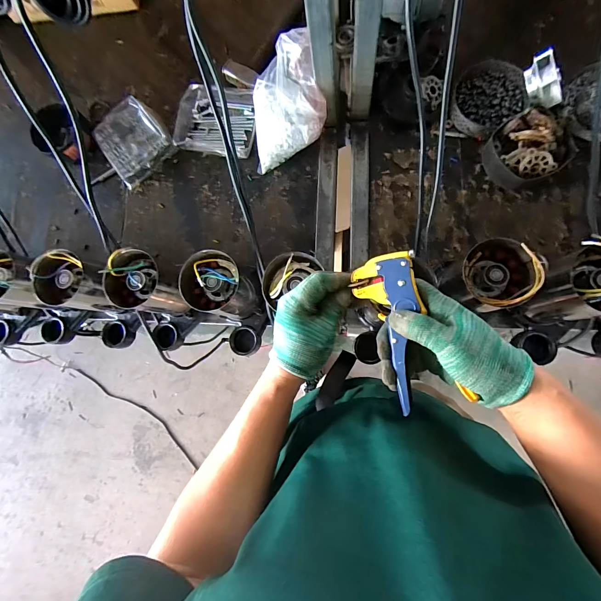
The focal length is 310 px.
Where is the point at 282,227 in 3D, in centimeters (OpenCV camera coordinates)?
(-3.7, -14.9, 64.2)

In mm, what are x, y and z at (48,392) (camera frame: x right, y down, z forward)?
(-1224, 447, 1519)

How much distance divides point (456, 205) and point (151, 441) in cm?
149.6

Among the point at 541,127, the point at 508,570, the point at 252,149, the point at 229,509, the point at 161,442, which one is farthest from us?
the point at 161,442

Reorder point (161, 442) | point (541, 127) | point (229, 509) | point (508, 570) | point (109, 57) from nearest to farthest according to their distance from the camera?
1. point (508, 570)
2. point (229, 509)
3. point (541, 127)
4. point (109, 57)
5. point (161, 442)

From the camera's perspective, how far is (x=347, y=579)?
0.187 metres

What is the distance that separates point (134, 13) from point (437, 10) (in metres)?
0.723

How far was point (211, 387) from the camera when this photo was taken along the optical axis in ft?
4.810

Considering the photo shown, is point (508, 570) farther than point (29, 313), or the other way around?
point (29, 313)

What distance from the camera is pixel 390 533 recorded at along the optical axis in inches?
8.30

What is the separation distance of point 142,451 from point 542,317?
5.122 ft

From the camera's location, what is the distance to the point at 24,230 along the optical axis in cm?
70.3

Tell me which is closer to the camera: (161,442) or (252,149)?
(252,149)

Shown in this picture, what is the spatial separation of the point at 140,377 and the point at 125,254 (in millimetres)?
1150

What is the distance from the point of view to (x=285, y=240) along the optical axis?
63.3 cm

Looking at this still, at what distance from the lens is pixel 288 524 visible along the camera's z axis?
9.28 inches

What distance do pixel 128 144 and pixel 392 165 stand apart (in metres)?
0.587

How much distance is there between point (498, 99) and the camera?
58.8cm

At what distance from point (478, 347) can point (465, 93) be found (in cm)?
56.3

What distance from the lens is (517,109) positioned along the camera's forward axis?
579 millimetres

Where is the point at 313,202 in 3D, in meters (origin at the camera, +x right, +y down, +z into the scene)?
(0.025, -0.198, 0.631)

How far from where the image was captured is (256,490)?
1.138ft
